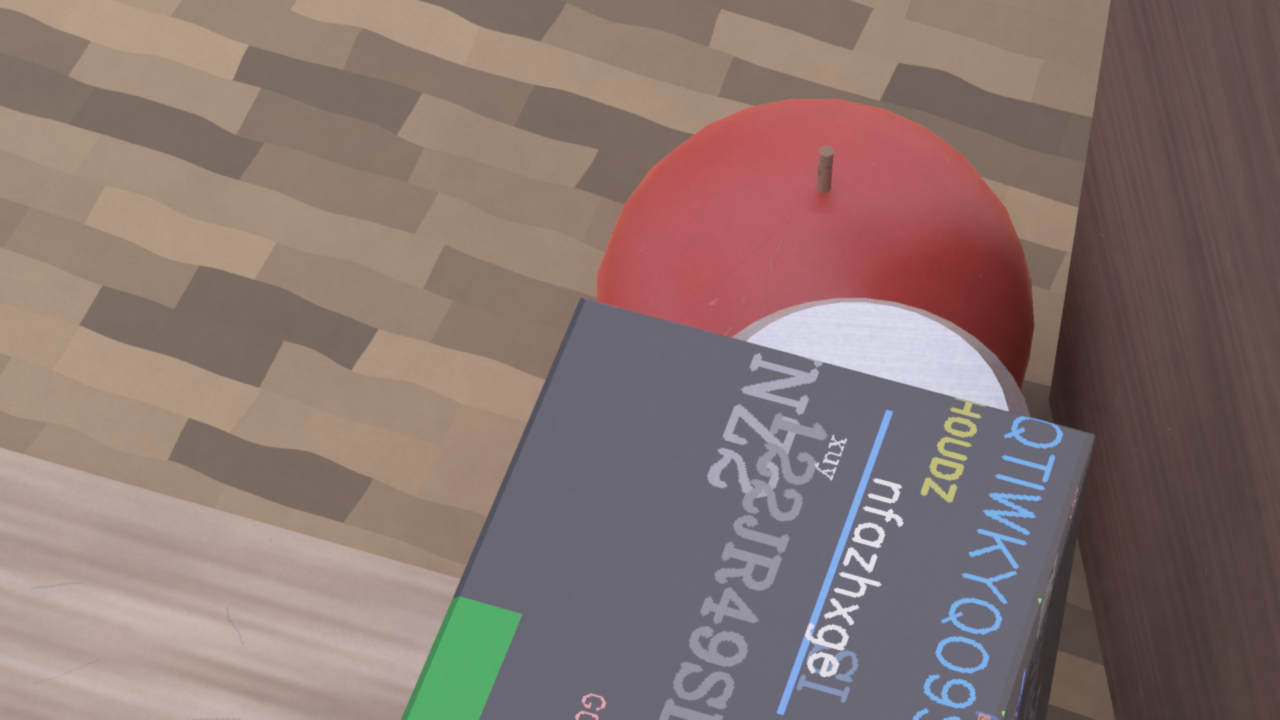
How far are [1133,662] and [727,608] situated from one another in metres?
0.325

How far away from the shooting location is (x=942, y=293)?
73.4 centimetres

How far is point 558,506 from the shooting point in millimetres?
429

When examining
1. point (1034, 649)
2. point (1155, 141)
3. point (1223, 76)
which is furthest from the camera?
point (1155, 141)

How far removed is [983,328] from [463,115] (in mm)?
148

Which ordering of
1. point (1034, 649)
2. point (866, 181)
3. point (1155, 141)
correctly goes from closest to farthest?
point (1034, 649) < point (1155, 141) < point (866, 181)

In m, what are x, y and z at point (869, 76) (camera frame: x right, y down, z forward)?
(0.046, -0.057, 0.851)

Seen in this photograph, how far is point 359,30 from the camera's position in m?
0.857

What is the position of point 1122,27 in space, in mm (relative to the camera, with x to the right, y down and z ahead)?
(81, -56, 702)

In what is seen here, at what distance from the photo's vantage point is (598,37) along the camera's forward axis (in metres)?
0.856

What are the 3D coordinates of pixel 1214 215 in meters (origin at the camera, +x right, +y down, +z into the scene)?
(0.088, -0.022, 0.642)

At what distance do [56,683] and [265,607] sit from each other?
0.040m

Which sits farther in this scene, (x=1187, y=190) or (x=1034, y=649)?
(x=1187, y=190)

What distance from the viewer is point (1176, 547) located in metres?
0.691

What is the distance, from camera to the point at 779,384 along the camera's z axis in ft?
1.438

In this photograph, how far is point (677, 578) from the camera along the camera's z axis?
1.389ft

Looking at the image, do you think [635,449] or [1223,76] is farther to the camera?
[1223,76]

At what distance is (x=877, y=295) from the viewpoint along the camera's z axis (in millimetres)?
730

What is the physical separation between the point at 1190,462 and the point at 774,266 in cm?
9.2

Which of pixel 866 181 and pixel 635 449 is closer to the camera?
pixel 635 449

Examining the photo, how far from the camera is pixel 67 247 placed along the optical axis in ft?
2.695

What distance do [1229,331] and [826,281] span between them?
0.108 meters

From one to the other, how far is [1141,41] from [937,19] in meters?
0.175
